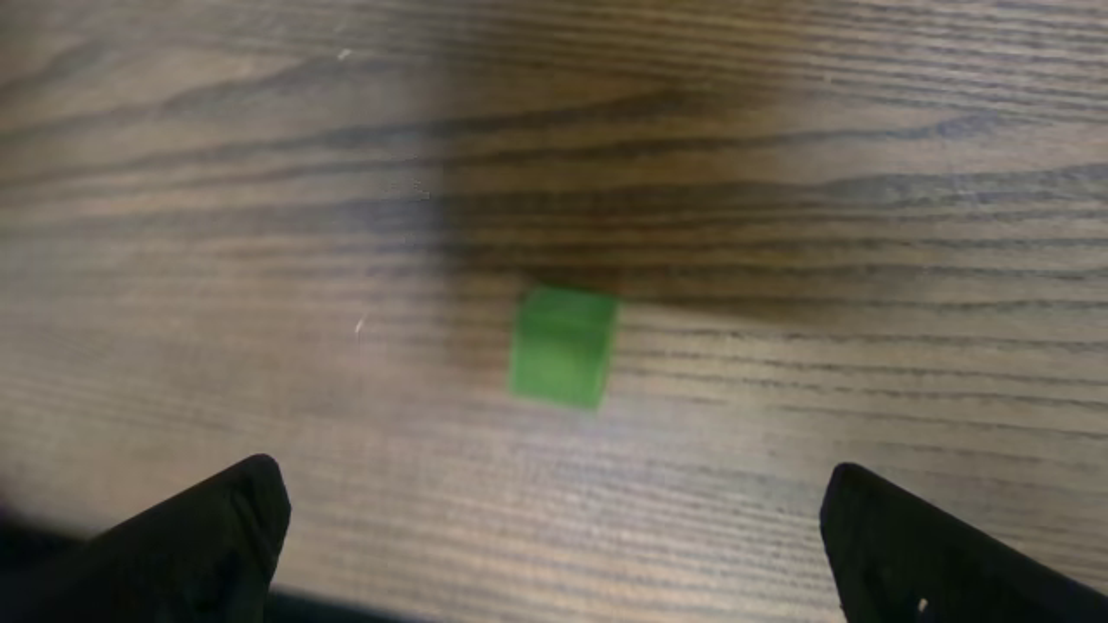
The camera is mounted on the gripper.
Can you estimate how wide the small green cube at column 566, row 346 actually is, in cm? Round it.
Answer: Approximately 3 centimetres
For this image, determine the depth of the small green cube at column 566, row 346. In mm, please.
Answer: Approximately 150 millimetres
